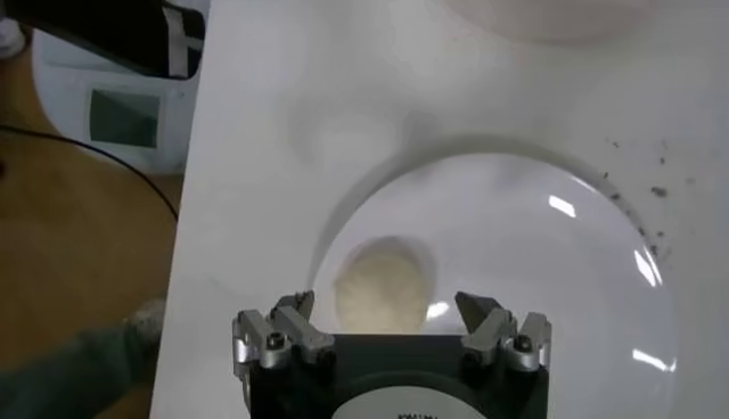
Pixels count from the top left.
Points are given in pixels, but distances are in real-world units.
The segment joining the spot at pixel (256,80) and the spot at pixel (224,383) has a length of 0.289 m.
For the spot at pixel (464,89) versus the spot at pixel (119,333), the deeper object is the spot at pixel (119,333).
The distance from the camera to the spot at pixel (256,80) is 0.361 m.
